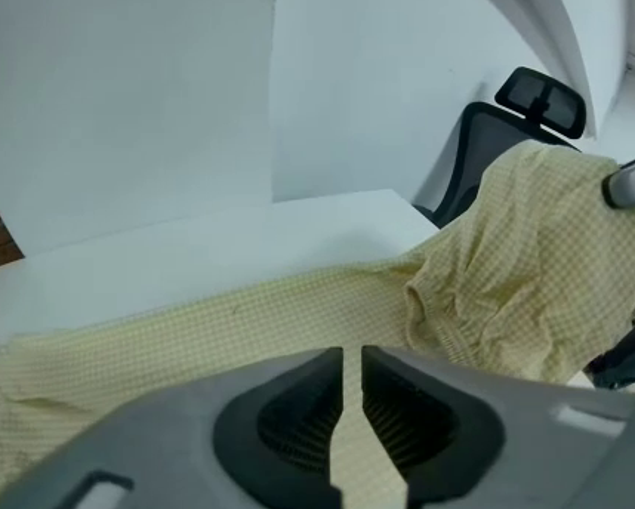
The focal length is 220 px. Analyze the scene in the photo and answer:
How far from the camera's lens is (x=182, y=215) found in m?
0.300

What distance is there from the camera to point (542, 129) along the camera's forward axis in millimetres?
470

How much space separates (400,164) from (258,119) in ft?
1.765

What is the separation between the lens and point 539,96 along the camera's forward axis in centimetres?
43.0

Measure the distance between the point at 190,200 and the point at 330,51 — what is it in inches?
15.59

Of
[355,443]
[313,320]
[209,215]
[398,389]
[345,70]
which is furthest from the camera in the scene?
[345,70]

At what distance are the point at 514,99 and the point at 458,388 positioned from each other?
0.975m

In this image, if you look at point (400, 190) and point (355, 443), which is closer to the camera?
point (355, 443)

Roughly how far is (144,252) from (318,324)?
25.0 cm

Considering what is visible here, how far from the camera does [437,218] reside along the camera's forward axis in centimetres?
77.2

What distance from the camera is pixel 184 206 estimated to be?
0.959ft

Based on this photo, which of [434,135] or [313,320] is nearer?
[313,320]

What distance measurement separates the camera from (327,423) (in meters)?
0.097

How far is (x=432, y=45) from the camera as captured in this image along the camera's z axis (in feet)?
1.278

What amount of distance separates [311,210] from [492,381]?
323mm

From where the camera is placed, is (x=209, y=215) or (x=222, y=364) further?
(x=209, y=215)

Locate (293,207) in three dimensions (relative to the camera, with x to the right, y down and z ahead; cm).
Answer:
(-3.9, -7.5, 35.3)

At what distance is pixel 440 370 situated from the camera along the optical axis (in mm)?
73

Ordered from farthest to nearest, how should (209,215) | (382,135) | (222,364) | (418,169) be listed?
(418,169) → (382,135) → (209,215) → (222,364)

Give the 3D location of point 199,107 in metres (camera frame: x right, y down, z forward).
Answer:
(-0.143, -0.166, 0.216)

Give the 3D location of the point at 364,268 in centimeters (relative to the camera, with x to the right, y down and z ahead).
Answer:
(5.6, 1.7, 25.7)

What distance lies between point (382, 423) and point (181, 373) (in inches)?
6.51

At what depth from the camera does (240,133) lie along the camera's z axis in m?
0.259
